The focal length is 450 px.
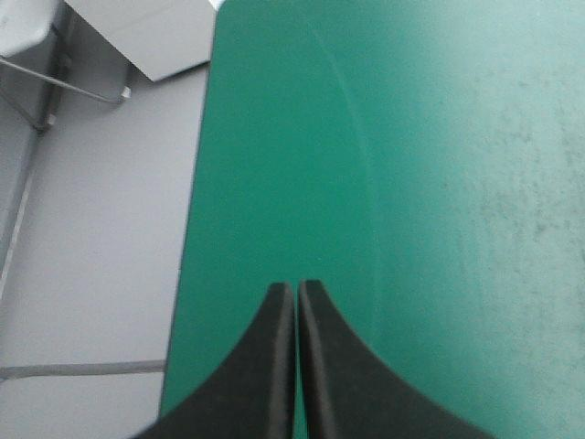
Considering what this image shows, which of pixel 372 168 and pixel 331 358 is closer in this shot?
pixel 331 358

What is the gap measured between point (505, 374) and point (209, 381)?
30.1cm

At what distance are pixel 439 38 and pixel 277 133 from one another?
0.588ft

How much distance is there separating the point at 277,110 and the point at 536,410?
1.118 ft

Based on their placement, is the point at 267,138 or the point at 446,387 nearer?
the point at 446,387

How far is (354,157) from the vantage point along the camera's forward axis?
0.420 metres

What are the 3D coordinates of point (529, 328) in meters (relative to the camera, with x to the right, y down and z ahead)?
(0.166, 0.091, 0.315)

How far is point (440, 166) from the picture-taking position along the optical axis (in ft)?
1.258

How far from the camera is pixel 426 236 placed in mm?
366

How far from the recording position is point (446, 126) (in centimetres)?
39.5

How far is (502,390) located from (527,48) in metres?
0.278

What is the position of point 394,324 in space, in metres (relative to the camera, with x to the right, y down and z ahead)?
(0.082, 0.099, 0.351)

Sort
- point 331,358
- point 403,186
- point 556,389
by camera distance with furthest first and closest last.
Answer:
point 403,186 > point 556,389 > point 331,358

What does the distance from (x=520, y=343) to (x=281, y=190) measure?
0.234 meters

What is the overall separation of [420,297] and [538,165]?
138 mm

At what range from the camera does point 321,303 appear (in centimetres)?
10.3

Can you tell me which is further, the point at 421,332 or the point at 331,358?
the point at 421,332

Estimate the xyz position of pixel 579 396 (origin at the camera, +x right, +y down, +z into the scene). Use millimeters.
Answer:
(185, 127, 290)

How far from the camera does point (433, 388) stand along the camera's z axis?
32.5 cm

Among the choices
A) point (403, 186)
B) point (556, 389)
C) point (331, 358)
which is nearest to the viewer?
point (331, 358)

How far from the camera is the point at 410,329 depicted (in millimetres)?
345

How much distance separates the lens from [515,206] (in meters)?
0.348

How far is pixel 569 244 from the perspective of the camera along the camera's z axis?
32.4 cm
